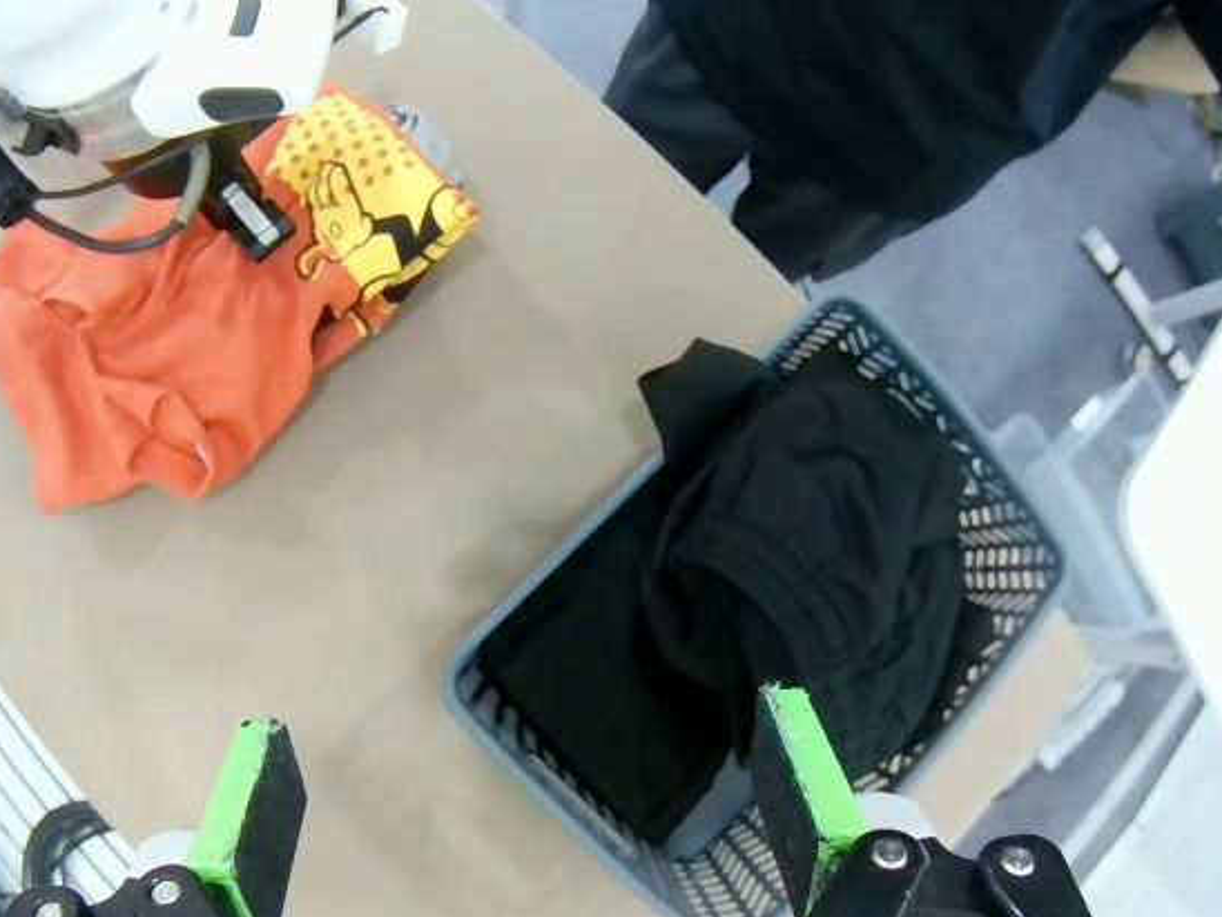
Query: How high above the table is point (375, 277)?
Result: Relative to the table, the height of point (375, 277) is 7.1 cm.
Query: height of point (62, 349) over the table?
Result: Point (62, 349) is 5.3 cm above the table.
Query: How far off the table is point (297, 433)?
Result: Relative to the table, the height of point (297, 433) is 0.0 cm.
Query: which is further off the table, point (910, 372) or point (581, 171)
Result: The one that's higher is point (910, 372).
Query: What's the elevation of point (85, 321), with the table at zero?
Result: Measured up from the table, point (85, 321) is at 7.6 cm.
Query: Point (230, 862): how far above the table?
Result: Point (230, 862) is 40.4 cm above the table.
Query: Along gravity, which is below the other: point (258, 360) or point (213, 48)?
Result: The one that's lower is point (258, 360).
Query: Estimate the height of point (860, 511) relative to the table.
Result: Relative to the table, the height of point (860, 511) is 17.0 cm.
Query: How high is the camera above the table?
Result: The lens's height over the table is 50.7 cm.
